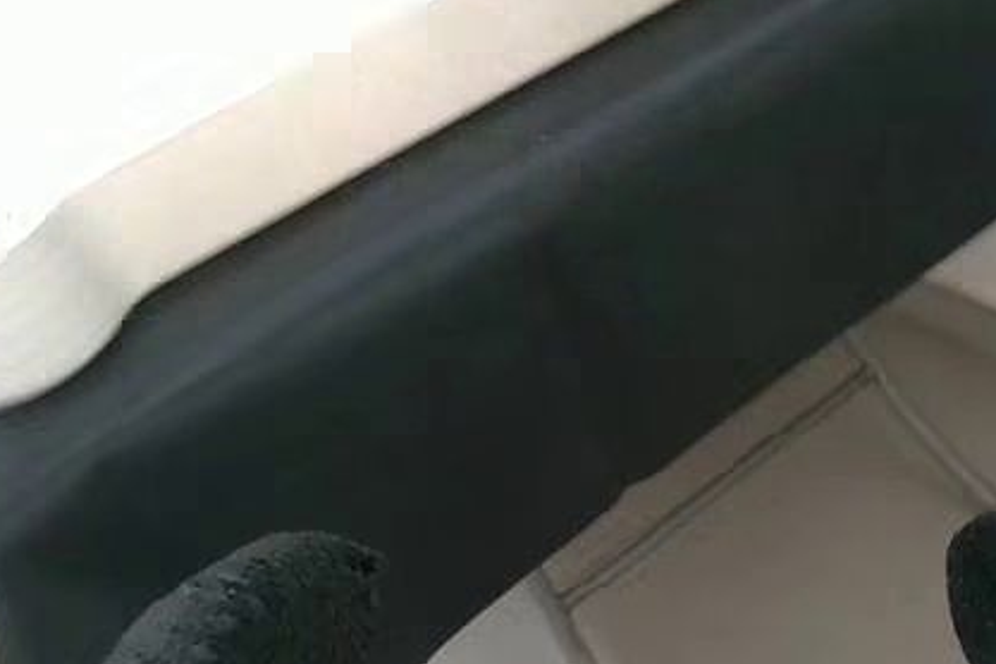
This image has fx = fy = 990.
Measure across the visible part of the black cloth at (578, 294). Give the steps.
Physical size ≈ 12.2 cm
Endpoints: (481, 110), (666, 461)
Size in pixels = √((666 − 481)² + (461 − 110)²) = 397 px
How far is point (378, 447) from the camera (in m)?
0.262
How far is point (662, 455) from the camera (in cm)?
32.0
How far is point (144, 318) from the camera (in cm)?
27.0
